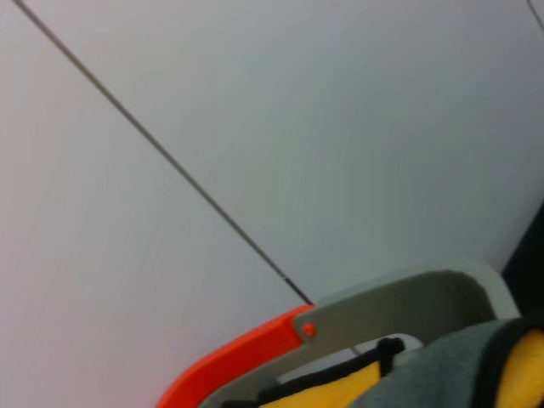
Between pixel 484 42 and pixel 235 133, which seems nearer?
pixel 235 133

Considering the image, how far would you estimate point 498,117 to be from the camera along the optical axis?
50.5 cm

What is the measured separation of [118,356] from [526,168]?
42.9cm

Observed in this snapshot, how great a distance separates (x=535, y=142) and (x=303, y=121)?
283 mm

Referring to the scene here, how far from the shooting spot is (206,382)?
0.328 meters

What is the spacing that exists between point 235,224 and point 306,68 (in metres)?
0.133

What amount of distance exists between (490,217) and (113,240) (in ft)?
1.175

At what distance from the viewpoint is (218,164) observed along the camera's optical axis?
36.0 centimetres

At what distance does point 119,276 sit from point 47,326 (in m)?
0.049

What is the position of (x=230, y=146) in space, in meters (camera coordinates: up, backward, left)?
(0.042, -0.365, 0.025)

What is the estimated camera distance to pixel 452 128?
474 mm

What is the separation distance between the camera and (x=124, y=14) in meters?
0.331

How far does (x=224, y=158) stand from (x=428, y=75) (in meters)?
0.213

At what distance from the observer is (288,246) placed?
1.265ft

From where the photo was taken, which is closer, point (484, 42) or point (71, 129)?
point (71, 129)

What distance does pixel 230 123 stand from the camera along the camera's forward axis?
366mm

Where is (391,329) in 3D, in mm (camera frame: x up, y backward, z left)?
(-67, -284, -68)

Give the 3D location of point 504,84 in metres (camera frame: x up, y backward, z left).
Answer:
(0.118, -0.508, -0.231)

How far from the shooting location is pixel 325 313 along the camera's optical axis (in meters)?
0.287

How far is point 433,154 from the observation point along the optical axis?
46.3 centimetres

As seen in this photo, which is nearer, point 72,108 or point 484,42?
point 72,108
